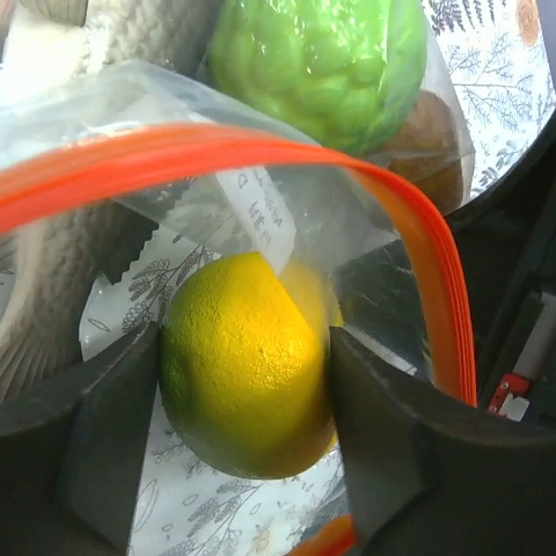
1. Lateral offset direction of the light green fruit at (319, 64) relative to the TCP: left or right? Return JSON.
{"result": "right"}
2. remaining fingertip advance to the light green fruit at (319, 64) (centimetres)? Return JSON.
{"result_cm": 6.7}
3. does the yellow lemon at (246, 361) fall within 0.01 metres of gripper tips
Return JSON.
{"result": false}
